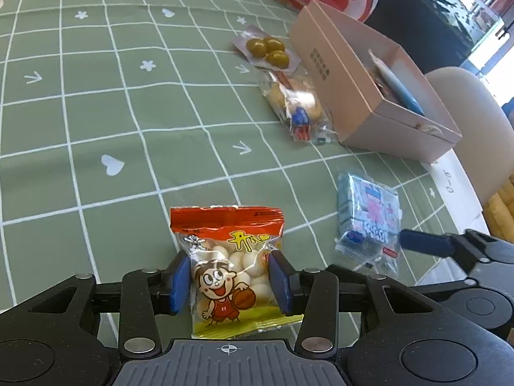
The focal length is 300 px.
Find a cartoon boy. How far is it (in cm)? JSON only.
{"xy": [214, 277], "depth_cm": 13.3}
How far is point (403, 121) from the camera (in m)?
0.27
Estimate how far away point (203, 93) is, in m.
0.25
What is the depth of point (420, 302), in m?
0.07
